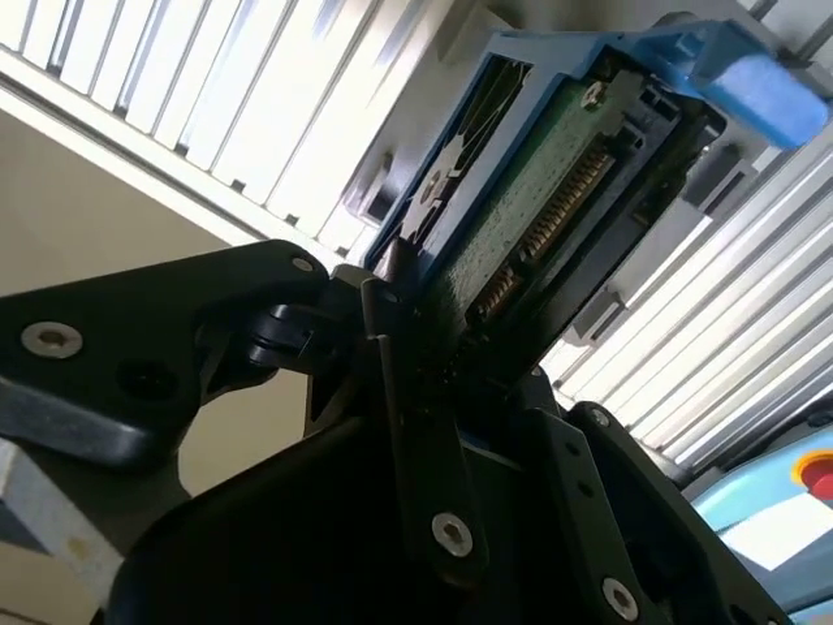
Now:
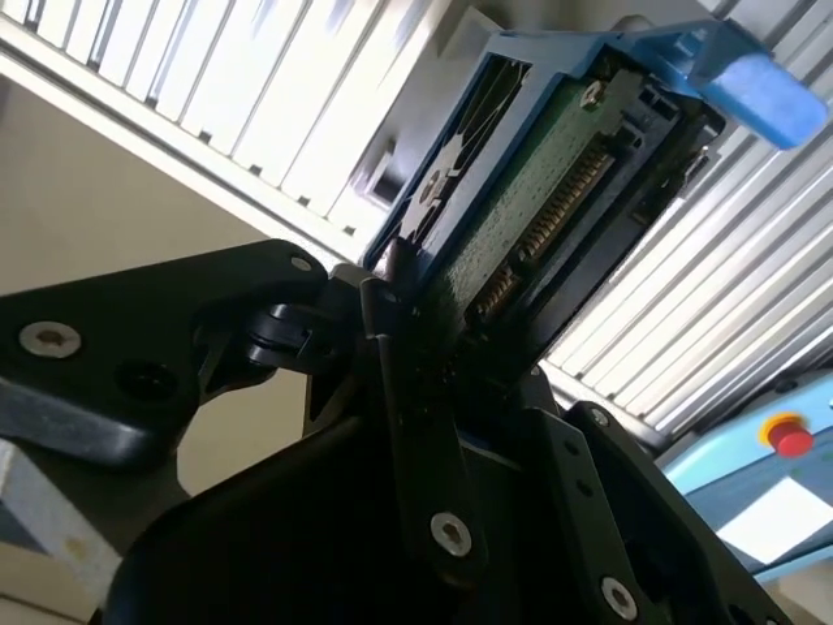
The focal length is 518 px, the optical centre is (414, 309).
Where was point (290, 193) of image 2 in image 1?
[277, 212]
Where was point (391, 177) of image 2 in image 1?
[387, 193]
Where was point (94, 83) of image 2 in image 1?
[56, 91]
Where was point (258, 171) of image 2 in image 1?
[241, 187]
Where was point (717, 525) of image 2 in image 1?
hidden
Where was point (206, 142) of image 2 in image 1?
[182, 156]
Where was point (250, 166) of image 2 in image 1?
[232, 181]
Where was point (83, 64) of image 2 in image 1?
[43, 69]
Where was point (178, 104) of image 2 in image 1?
[151, 114]
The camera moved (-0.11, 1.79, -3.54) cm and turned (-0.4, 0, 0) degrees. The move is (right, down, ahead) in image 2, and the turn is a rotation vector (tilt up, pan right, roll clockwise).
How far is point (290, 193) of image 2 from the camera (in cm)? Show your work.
Match in image 1: (277, 212)
Lens distortion: small
Corrected for the turn = (277, 212) rotated by (0.4, 0, 0) degrees = (277, 208)
Disparity in y = 208 - 193 = 15 px
Pixels from centre = 208 - 309 = -101 px
Depth = (focal length * move down - pixels from centre * move ahead) / disparity = (518 * 1.79 - (-101) * (-3.54)) / 15 = (927.22 - 357.54) / 15 = 569.68 / 15 = 38.0 cm
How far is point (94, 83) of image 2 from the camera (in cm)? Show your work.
Match in image 1: (56, 91)
Lens distortion: small
Corrected for the turn = (56, 91) rotated by (0.4, 0, 0) degrees = (55, 87)
Disparity in x = 55 - 94 = -39 px
Pixels from centre = 55 - 414 = -359 px
Depth = (focal length * move right - pixels from centre * move ahead) / disparity = (518 * (-0.11) - (-359) * (-3.54)) / (-39) = (-56.98 - 1270.86) / (-39) = -1327.84 / (-39) = 34.0 cm
